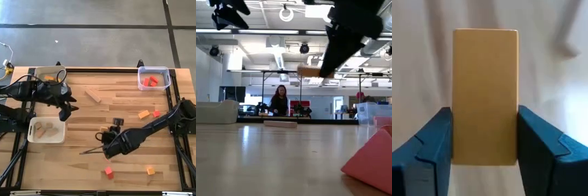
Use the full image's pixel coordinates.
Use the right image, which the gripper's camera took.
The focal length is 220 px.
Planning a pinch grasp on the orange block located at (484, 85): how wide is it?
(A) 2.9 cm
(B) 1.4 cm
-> A
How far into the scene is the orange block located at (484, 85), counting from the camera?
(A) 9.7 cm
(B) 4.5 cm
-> A
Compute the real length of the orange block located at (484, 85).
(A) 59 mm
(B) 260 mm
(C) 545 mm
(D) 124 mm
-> A
